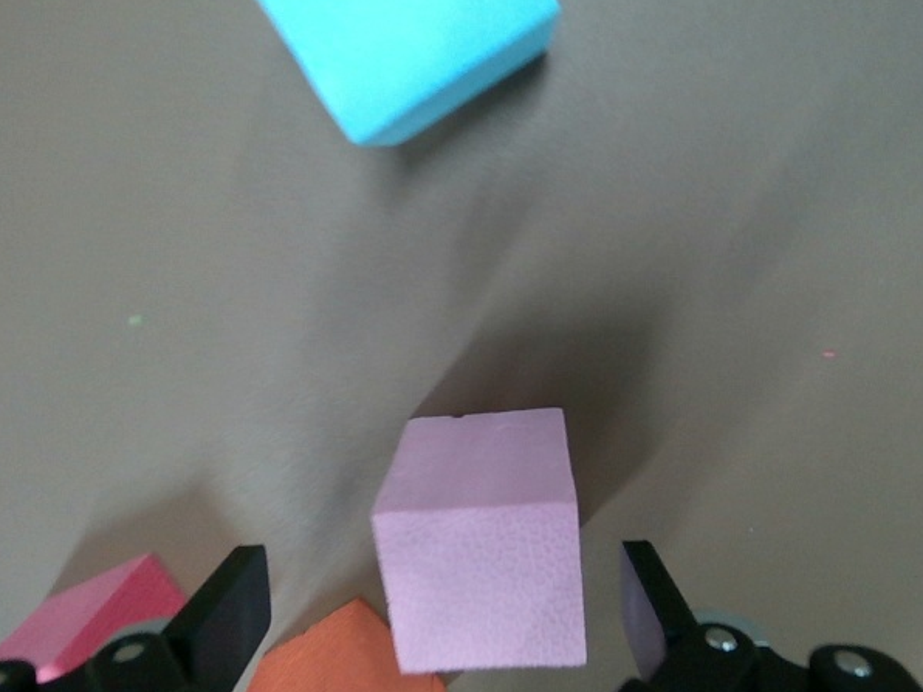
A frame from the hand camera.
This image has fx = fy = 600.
Weighing the orange block at (343,661) against the pink block at (476,507), the one closer to the hand is the pink block.
